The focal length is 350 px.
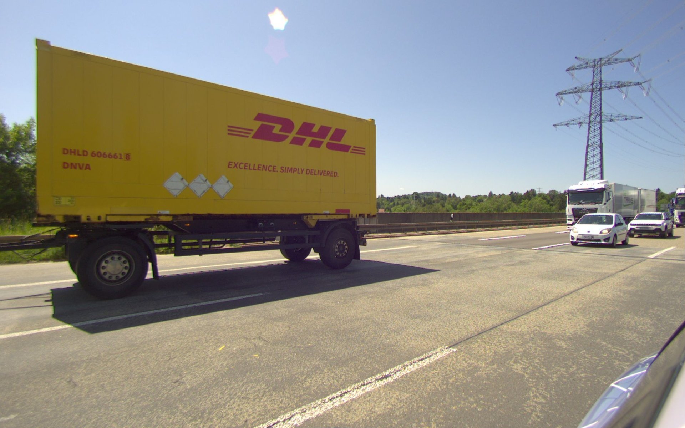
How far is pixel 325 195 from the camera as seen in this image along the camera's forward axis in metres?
8.97

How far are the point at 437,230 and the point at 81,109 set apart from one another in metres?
22.4

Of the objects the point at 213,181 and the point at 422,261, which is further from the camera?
the point at 422,261

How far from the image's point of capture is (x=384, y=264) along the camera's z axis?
989cm

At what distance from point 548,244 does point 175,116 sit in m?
16.1

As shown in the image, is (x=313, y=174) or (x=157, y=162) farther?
(x=313, y=174)

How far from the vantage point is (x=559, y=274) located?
825 cm

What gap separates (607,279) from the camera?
7.70 metres

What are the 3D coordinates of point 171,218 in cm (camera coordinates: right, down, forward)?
(-316, 15, 673)

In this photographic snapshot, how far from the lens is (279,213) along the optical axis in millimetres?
8235

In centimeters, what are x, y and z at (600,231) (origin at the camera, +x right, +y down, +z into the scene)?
(1117, 87, 1509)

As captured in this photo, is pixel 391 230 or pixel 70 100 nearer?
pixel 70 100

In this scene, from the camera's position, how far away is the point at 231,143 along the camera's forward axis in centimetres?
740

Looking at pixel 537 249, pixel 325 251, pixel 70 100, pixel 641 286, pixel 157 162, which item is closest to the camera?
pixel 70 100

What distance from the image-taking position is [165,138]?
6.57 meters

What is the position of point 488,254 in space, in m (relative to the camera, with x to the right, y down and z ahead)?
(5.20, 1.47, 12.20)

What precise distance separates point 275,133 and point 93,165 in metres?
3.55

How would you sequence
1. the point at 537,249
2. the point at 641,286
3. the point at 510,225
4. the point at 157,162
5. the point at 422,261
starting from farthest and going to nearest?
the point at 510,225 > the point at 537,249 > the point at 422,261 > the point at 641,286 > the point at 157,162

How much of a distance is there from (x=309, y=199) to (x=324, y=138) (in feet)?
5.13

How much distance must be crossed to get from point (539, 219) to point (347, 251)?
33.3m

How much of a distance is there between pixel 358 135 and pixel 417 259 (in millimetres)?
4145

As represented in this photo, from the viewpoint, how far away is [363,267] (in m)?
9.50

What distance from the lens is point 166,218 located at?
6.67m
